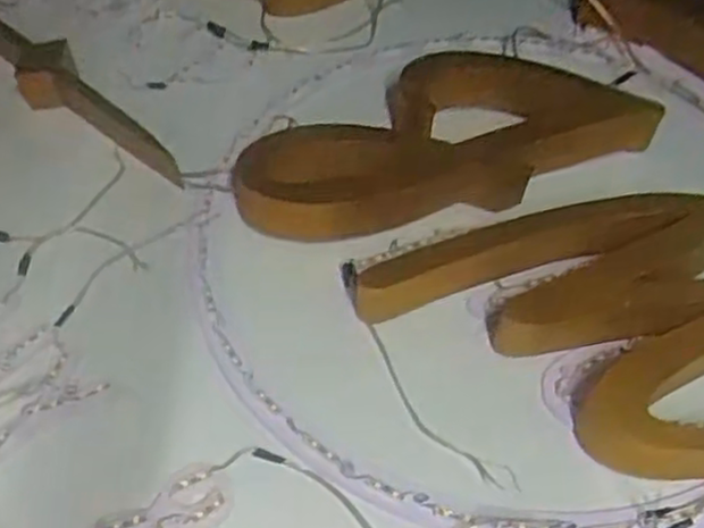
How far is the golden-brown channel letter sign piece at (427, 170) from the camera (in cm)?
69.6
